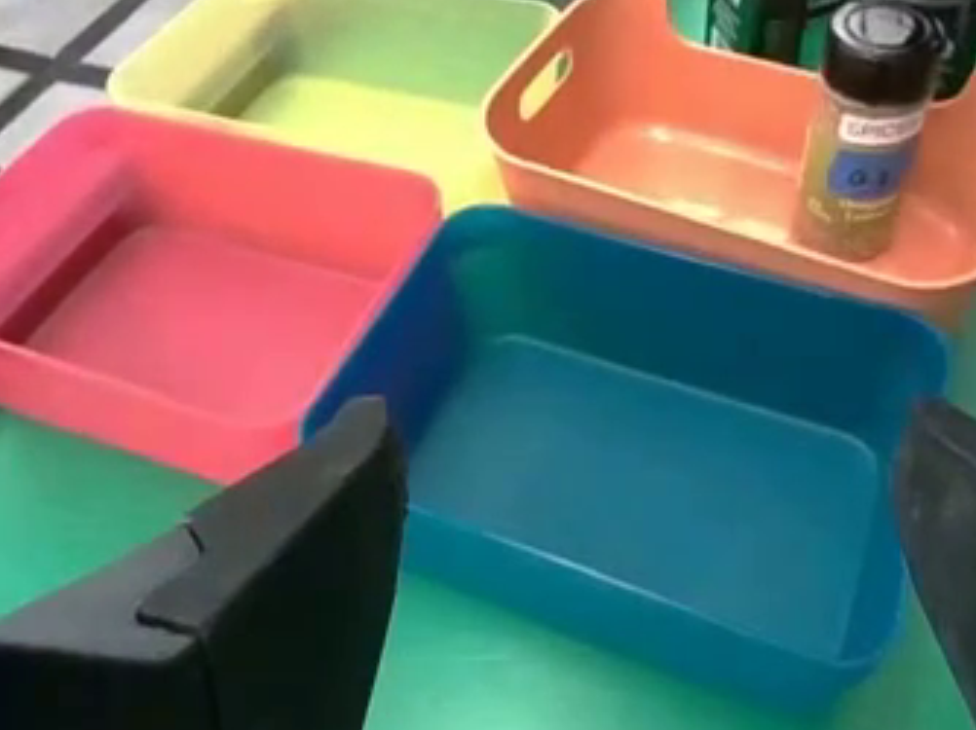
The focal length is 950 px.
The horizontal direction the cap near (x=883, y=51) must move in the image to reach the orange bin near (x=650, y=127) is left.
The vertical direction in the image that takes the gripper away from the cap near (x=883, y=51) is down.
